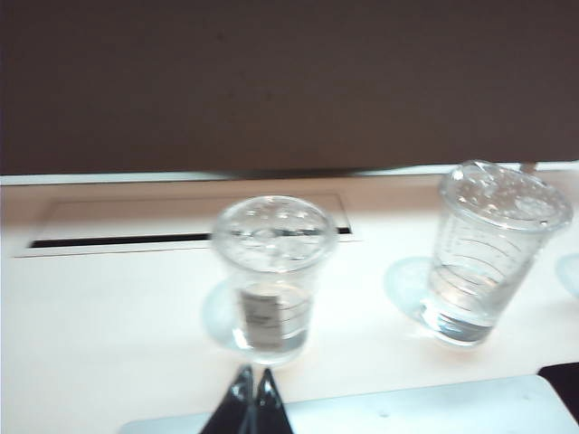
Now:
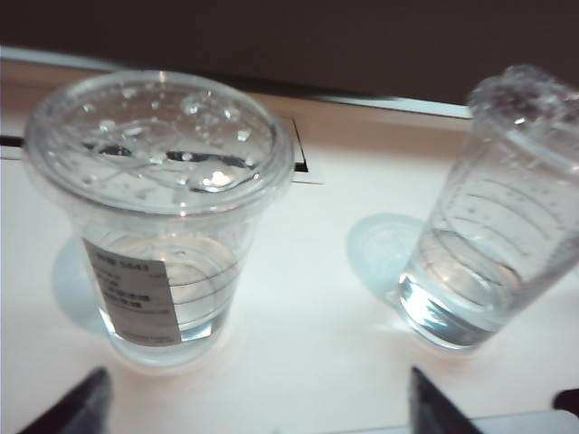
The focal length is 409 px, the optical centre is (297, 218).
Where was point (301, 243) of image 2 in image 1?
[351, 284]
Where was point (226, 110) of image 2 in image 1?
[301, 213]
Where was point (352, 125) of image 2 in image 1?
[382, 191]
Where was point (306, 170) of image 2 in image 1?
[349, 232]
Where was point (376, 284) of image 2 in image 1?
[406, 307]
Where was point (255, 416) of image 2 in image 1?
[333, 391]
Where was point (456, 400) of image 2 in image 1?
[466, 378]
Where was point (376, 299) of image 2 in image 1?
[407, 318]
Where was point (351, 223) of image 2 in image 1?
[386, 267]
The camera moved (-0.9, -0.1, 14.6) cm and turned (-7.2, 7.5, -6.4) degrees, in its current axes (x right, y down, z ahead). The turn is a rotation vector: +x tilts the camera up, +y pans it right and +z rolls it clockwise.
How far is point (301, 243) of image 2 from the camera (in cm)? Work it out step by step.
Same point in image 1: (351, 284)
Lens distortion: small
With the camera's turn undone = (351, 284) rotated by (7.2, -7.5, 6.4) degrees = (292, 234)
Shift in x = 292 − 301 = -9 px, too small to triangulate
Depth ≈ 30.4 cm
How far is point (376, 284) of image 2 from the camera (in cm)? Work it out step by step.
Same point in image 1: (406, 307)
Lens distortion: small
With the camera's turn undone = (406, 307) rotated by (7.2, -7.5, 6.4) degrees = (341, 261)
Shift in x = 341 − 376 = -35 px
Pixels from centre = 341 − 297 = 44 px
Depth = (focal length × move right − pixels from centre × move ahead) ÷ shift = (409 × (-0.9) − 44 × 14.6) ÷ (-35) = (-368.1 − 642.4) ÷ (-35) = -1010.5 ÷ (-35) = 28.9 cm
